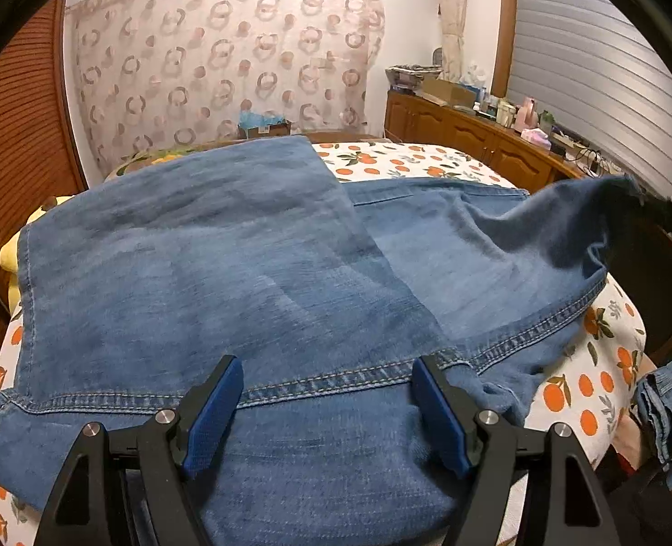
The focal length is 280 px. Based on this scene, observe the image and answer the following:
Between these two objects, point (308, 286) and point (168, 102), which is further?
point (168, 102)

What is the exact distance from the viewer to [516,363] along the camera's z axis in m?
0.138

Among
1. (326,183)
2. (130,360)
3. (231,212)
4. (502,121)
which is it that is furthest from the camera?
(502,121)

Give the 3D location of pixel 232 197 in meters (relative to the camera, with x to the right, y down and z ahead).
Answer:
(-0.070, -0.052, 0.179)

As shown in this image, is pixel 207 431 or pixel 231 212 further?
pixel 231 212

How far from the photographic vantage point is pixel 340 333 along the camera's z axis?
128 mm

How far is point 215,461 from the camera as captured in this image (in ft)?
0.256

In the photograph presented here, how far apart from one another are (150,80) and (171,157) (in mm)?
968

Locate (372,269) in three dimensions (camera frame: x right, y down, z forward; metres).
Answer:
(0.021, -0.002, 0.163)

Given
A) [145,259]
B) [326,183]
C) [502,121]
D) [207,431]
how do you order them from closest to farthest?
[207,431] < [145,259] < [326,183] < [502,121]

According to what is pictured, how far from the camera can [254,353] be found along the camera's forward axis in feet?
0.389

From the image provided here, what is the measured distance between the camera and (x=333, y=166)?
34.2 centimetres

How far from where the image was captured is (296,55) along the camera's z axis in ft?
5.123

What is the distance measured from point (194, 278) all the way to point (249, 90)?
6.699ft

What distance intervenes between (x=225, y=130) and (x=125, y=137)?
30.63 inches

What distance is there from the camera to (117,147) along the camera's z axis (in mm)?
1459

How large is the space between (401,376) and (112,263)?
0.610 ft

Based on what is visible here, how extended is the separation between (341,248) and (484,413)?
0.126 metres

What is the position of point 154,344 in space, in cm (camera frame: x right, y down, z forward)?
(-8.9, 3.4, 11.5)

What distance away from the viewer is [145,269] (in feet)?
0.472

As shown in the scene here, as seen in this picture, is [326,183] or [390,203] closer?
[326,183]

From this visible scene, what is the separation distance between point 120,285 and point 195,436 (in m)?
0.122

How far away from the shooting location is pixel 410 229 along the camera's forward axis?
0.734 feet
